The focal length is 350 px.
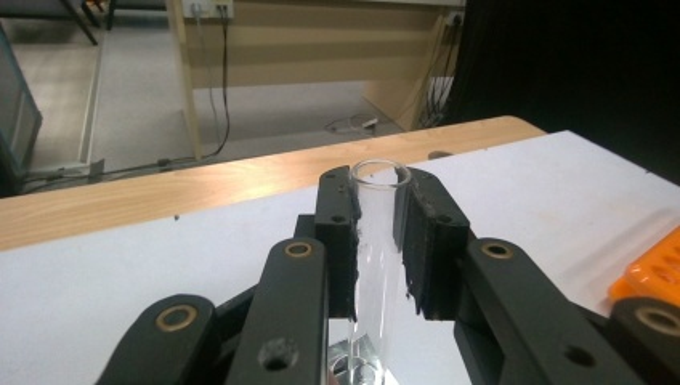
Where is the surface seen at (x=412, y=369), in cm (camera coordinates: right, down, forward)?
(4.8, 11.4, 22.1)

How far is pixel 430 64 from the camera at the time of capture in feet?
5.74

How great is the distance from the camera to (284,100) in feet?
7.08

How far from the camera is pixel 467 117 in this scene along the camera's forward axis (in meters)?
1.45

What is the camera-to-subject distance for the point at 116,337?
0.21 metres

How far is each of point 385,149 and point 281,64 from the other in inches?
44.65

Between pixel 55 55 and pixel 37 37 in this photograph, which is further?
pixel 37 37

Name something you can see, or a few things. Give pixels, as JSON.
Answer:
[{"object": "clear test tube", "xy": [377, 241]}]

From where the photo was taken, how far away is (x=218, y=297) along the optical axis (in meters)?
0.25

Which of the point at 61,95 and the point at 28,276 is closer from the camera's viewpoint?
the point at 28,276

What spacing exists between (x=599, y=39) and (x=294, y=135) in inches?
50.62

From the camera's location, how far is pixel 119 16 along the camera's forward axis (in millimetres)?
3526

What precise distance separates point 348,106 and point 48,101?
1.68 meters

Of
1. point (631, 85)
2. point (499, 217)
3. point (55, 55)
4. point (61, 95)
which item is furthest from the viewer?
point (55, 55)

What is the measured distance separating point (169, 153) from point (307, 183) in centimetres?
144.3

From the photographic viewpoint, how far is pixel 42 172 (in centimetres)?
136.3

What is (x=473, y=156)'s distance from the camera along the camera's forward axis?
0.46m

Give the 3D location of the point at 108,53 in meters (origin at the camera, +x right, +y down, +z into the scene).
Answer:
(-1.747, -1.049, 2.617)
